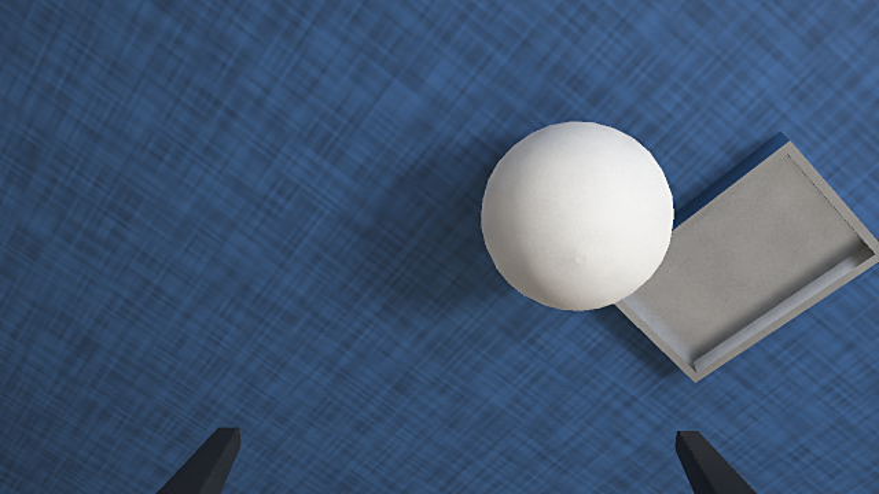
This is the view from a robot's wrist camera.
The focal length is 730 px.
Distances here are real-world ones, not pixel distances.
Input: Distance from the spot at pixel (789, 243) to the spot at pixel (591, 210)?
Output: 109 mm.
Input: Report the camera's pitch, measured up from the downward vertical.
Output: 27 deg.
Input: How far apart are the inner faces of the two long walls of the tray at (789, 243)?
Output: 55 mm.
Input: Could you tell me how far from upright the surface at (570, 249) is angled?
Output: 81 deg.
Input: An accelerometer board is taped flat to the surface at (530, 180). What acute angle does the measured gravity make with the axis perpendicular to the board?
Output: 52 deg.
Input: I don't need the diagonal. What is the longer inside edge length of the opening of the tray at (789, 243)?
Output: 82 mm.
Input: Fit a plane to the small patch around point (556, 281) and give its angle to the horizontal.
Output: 22 deg.
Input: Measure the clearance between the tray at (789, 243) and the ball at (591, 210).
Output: 10 mm.
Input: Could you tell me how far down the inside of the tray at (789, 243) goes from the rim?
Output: 8 mm.
